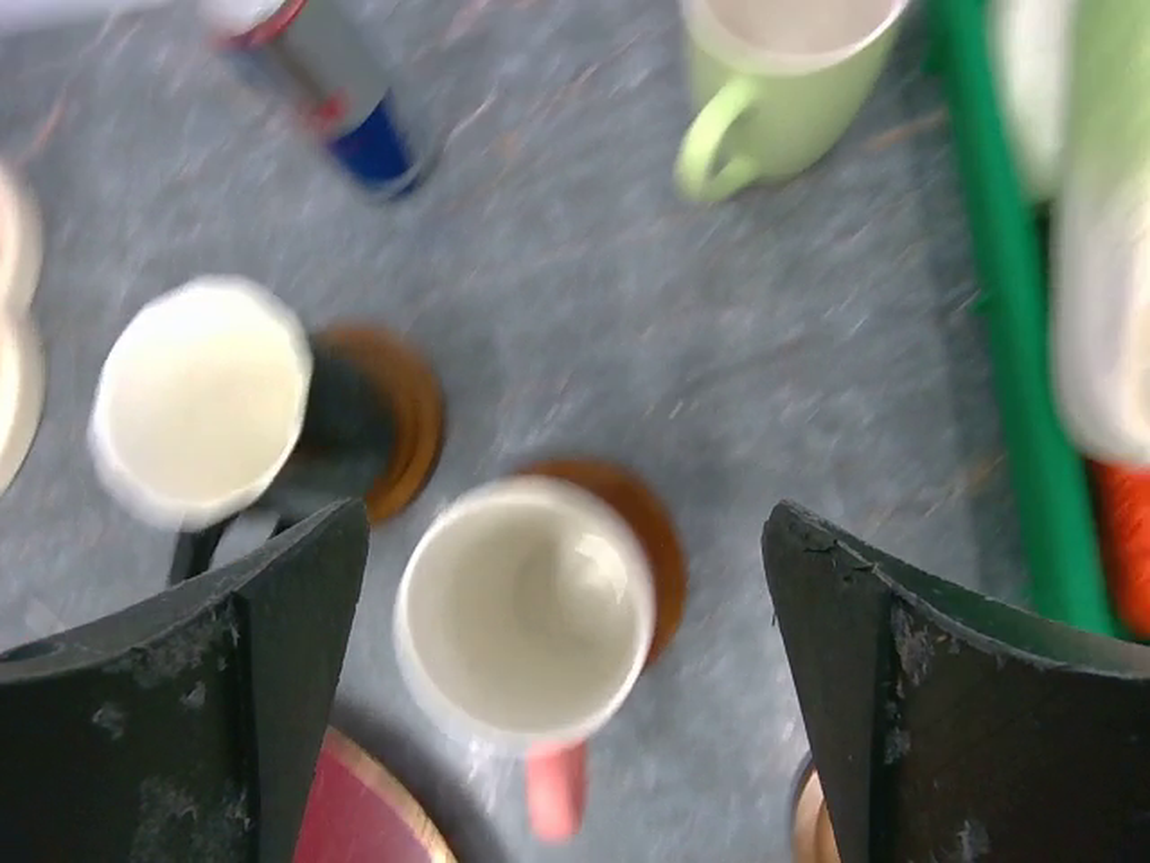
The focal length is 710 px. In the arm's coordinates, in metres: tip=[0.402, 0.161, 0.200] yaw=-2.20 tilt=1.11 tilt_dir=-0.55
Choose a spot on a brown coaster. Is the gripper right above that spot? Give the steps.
Brown coaster: at (405, 382)
Where the gripper would land: (632, 554)
Gap right in the picture ≈ -0.110 m
Gap up in the picture ≈ 0.087 m
Picture right, in the arm's axes = (cos(yaw), sin(yaw)) = (cos(-2.20), sin(-2.20)) = (-0.589, -0.808)
Picture up, in the arm's axes = (-sin(yaw), cos(yaw)) = (0.808, -0.589)
Move = gap right * picture right + gap up * picture up = -0.110 * (-0.589, -0.808) + 0.087 * (0.808, -0.589) = (0.135, 0.038) m
New position = tip + move = (0.402, 0.161) + (0.135, 0.038) = (0.537, 0.199) m
Length of the move = sqrt(0.135^2 + 0.038^2) = 0.140 m
Lined up (within 0.02 m)? 0.140 >= 0.02, so no
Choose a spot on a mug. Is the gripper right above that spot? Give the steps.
Mug: at (784, 71)
Where the gripper would land: (632, 554)
Gap right in the picture ≈ 0.069 m
Gap up in the picture ≈ 0.168 m
Picture right, in the arm's axes = (cos(yaw), sin(yaw)) = (cos(-2.20), sin(-2.20)) = (-0.589, -0.808)
Picture up, in the arm's axes = (-sin(yaw), cos(yaw)) = (0.808, -0.589)
Move = gap right * picture right + gap up * picture up = 0.069 * (-0.589, -0.808) + 0.168 * (0.808, -0.589) = (0.095, -0.155) m
New position = tip + move = (0.402, 0.161) + (0.095, -0.155) = (0.497, 0.006) m
Length of the move = sqrt(0.095^2 + (-0.155)^2) = 0.182 m
Lined up (within 0.02 m)? 0.182 >= 0.02, so no
